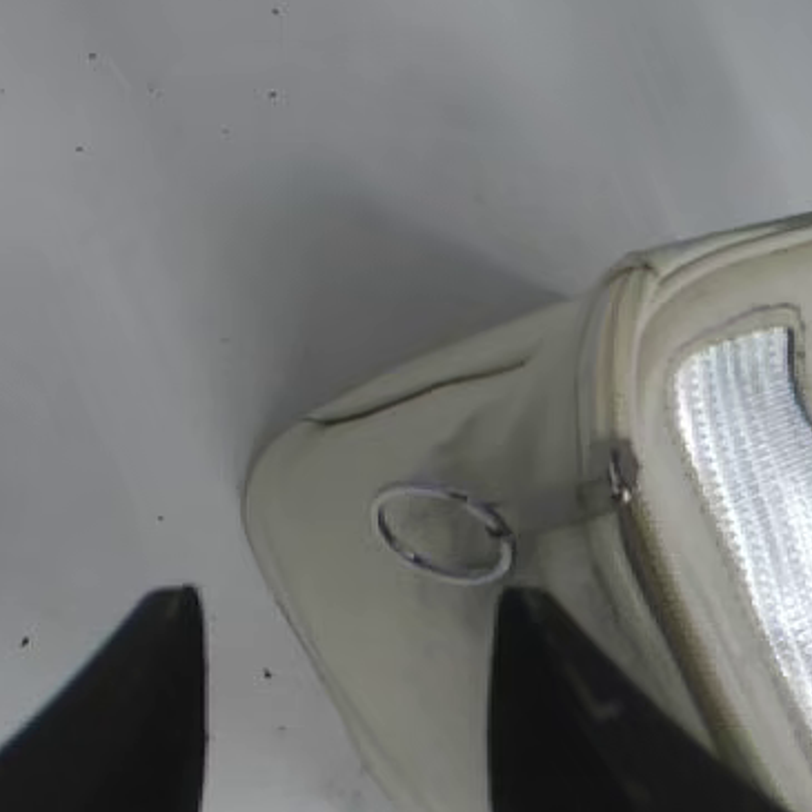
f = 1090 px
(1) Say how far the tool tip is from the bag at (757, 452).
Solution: 12.1 cm
